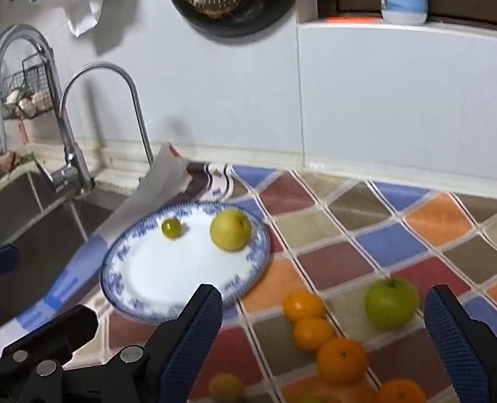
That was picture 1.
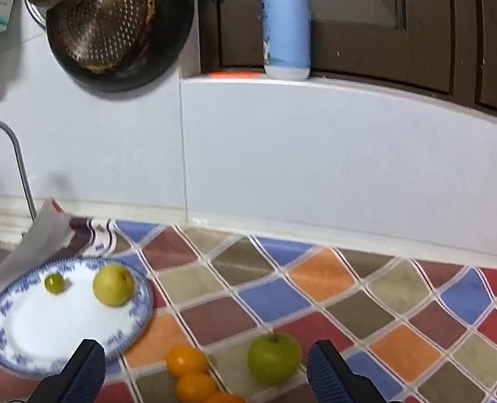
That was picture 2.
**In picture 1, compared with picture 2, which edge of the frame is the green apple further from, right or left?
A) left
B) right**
A) left

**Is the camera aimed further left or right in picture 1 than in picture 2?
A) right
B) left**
B) left

